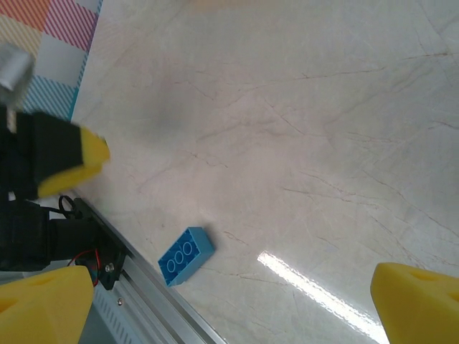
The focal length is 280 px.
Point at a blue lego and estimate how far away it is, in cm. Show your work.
Location: (191, 249)
Edges: (172, 244), (197, 269)
Apparent size = √((197 - 172)² + (269 - 244)²) = 35 px
True size ≈ 3.7 cm
Distance = focal length × true size / apparent size = 280 × 3.7 / 35 = 29.6 cm
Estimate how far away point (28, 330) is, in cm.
6.6
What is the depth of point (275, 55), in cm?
27.1
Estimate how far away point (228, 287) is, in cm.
27.2
